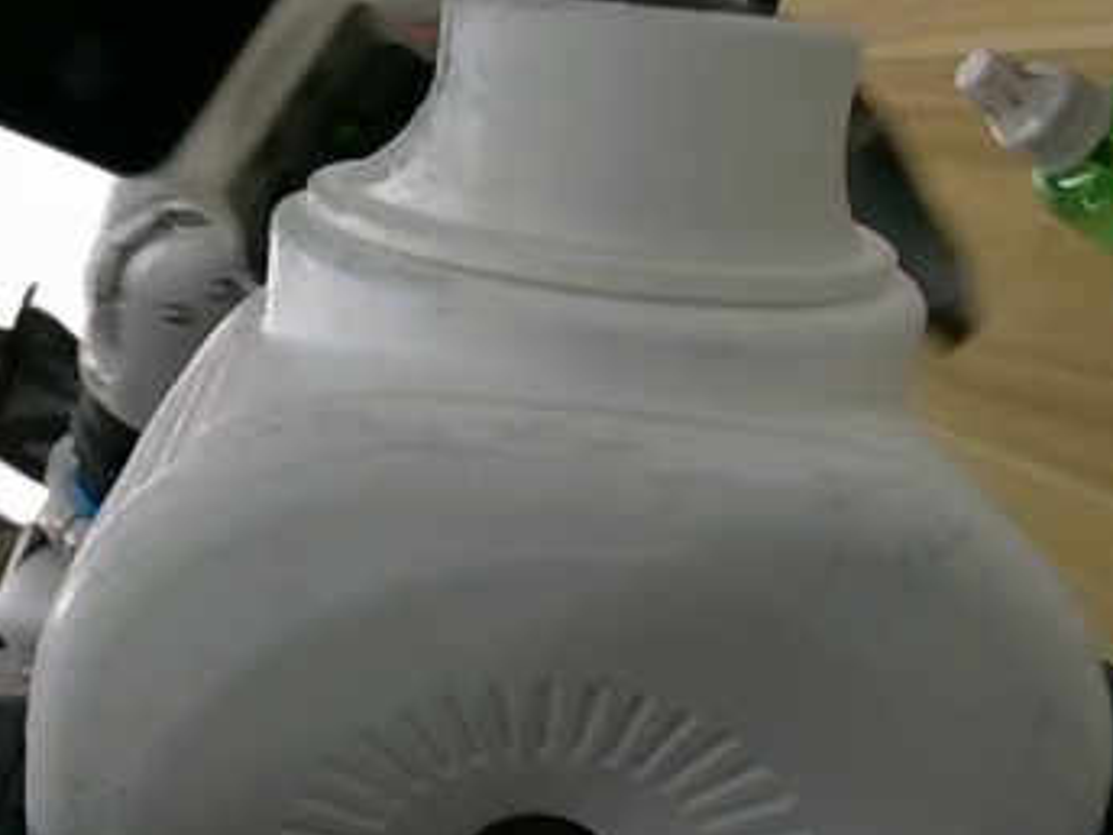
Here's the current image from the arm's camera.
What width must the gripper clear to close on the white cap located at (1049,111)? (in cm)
2.5 cm
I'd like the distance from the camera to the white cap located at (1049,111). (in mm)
362 mm
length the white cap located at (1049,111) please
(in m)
0.045 m
